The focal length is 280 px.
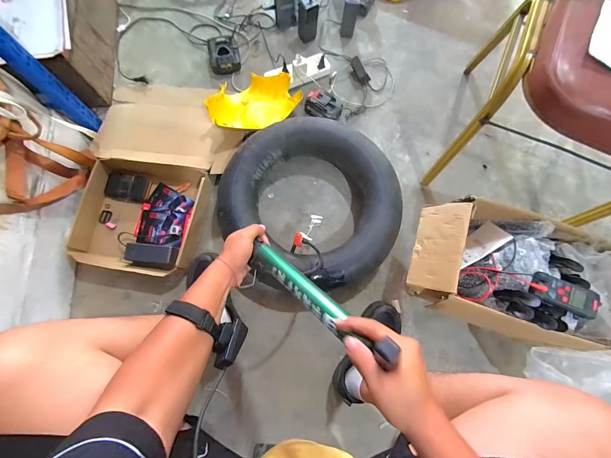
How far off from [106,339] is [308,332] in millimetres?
507

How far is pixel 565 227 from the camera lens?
607 mm

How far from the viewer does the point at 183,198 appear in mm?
861

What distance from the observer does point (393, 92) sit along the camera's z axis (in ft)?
3.157

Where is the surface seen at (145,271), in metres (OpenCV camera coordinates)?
(-0.428, 0.114, 0.749)

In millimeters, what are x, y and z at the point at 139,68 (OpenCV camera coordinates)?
(-562, -542, 944)

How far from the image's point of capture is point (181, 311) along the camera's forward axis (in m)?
0.379

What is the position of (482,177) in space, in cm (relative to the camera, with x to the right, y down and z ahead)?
(56.5, -16.4, 89.3)

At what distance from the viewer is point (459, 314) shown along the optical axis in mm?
790

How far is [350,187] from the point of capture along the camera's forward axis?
84.9cm

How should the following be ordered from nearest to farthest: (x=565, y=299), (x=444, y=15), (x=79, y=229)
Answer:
(x=565, y=299), (x=79, y=229), (x=444, y=15)

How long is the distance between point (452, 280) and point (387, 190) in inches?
11.31

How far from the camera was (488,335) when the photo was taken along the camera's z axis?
30.47 inches

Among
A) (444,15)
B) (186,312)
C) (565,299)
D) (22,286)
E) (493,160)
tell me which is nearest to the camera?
(186,312)

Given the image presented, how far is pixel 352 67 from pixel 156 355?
39.40 inches

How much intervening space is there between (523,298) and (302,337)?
1.709 feet

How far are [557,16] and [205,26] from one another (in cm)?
100.8

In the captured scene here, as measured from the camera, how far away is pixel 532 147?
3.000ft

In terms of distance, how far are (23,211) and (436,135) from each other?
1.146 meters

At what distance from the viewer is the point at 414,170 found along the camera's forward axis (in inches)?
35.68

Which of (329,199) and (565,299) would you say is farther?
(329,199)

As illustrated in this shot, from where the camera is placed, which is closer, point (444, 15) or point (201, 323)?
point (201, 323)

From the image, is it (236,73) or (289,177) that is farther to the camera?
(236,73)
